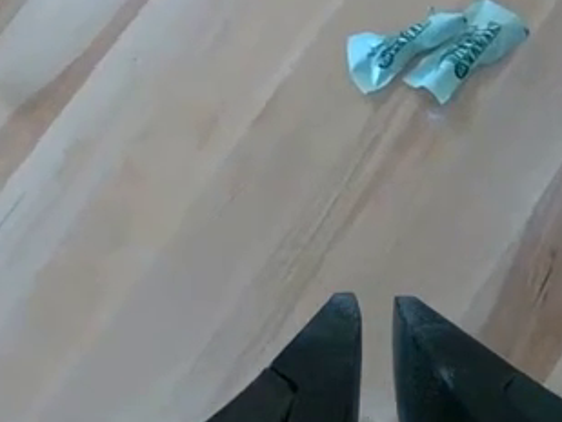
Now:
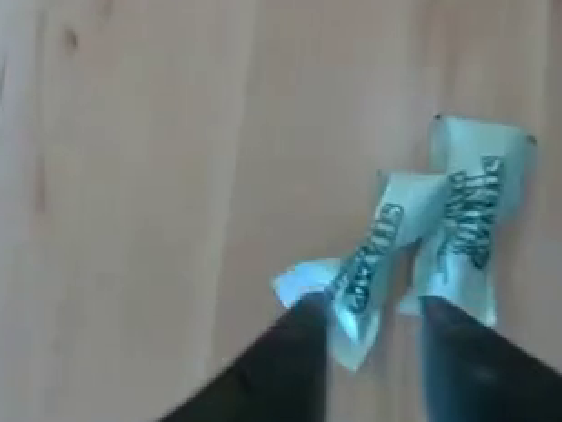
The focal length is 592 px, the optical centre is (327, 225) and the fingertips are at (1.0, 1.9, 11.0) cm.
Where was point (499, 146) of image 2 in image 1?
[504, 21]
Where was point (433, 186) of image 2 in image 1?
[454, 17]
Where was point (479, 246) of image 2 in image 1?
[462, 63]
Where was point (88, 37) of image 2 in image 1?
out of view
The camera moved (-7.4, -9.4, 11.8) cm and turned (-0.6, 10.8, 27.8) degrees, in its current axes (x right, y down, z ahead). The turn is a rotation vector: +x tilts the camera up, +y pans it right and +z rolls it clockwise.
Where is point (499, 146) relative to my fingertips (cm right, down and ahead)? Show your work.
Same point in image 1: (504, 21)
Lens distortion: small
Without the rotation = (504, 21) rotated by (0.6, -10.8, -27.8) degrees = (279, -13)
Shift in x = 279 - 499 = -220 px
Pixels from centre = 279 - 327 = -48 px
Depth = (focal length * move right - pixels from centre * move ahead) / shift = (592 * (-7.4) - (-48) * 11.8) / (-220) = (-4380.8 - (-566.4)) / (-220) = -3814.4 / (-220) = 17.3 cm
Right of the camera = (x - centre x) * depth / focal length = (499 - 327) * 17.3 / 592 = 5.0 cm
Down from the camera = (y - centre y) * depth / focal length = (146 - 225) * 17.3 / 592 = -2.3 cm
From the fingertips = (right, down, depth) - fingertips = (5.0, -2.3, 17.3) - (1.0, 1.9, 11.0) = (4.0, -4.2, 6.3) cm
Between the fingers? no
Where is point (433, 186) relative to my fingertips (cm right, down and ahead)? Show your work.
Same point in image 1: (454, 17)
Lens distortion: small
Without the rotation = (454, 17) rotated by (0.6, -10.8, -27.8) degrees = (233, 3)
Shift in x = 233 - 433 = -200 px
Pixels from centre = 233 - 327 = -94 px
Depth = (focal length * move right - pixels from centre * move ahead) / shift = (592 * (-7.4) - (-94) * 11.8) / (-200) = (-4380.8 - (-1109.2)) / (-200) = -3271.6 / (-200) = 16.4 cm
Right of the camera = (x - centre x) * depth / focal length = (433 - 327) * 16.4 / 592 = 2.9 cm
Down from the camera = (y - centre y) * depth / focal length = (186 - 225) * 16.4 / 592 = -1.1 cm
From the fingertips = (right, down, depth) - fingertips = (2.9, -1.1, 16.4) - (1.0, 1.9, 11.0) = (1.9, -3.0, 5.4) cm
Between the fingers? no
